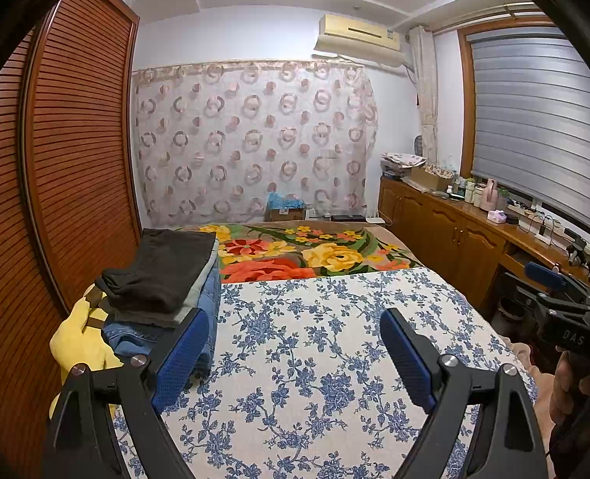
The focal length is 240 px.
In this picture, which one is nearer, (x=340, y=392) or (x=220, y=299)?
(x=340, y=392)

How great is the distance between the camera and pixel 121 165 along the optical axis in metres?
0.918

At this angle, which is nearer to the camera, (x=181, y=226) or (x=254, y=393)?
(x=254, y=393)

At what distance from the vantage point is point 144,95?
59.52 inches

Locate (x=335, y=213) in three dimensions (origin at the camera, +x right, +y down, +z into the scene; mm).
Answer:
(389, -254, 2264)

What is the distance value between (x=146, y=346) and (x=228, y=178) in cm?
192.7

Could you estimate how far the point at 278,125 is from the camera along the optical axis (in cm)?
190.1

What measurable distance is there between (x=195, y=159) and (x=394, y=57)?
6.816 feet

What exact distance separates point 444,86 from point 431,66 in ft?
0.759

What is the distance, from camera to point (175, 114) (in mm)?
1664

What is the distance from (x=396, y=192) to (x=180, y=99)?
2079 millimetres

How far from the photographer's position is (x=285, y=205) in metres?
2.062

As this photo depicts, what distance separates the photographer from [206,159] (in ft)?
6.206

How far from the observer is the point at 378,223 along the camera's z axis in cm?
221.2

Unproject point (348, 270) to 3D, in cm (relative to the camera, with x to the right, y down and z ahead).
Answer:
(23.9, 13.9, 105.5)

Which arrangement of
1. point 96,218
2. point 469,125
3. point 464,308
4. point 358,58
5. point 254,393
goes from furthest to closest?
point 358,58 → point 469,125 → point 96,218 → point 464,308 → point 254,393

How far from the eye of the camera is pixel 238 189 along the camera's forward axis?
205.6 cm

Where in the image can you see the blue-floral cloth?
[319, 337]
